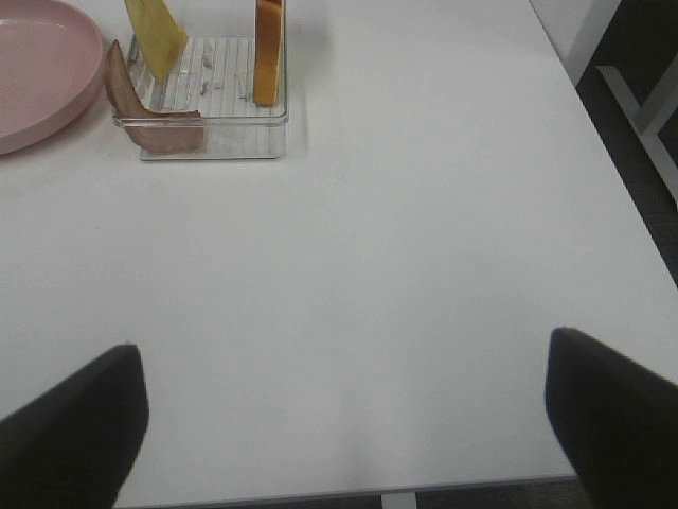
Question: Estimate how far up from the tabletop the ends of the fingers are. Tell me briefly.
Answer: The tool tip's height over the tabletop is 21.6 centimetres.

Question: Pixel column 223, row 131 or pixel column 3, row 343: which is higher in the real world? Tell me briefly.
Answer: Of pixel column 223, row 131 and pixel column 3, row 343, pixel column 223, row 131 is higher.

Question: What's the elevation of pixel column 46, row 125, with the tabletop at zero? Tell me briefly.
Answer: Pixel column 46, row 125 is 2.1 centimetres above the tabletop.

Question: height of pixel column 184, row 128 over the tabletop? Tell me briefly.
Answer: Measured up from the tabletop, pixel column 184, row 128 is at 3.2 centimetres.

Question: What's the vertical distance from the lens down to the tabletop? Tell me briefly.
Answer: The lens's height over the tabletop is 33.3 centimetres.

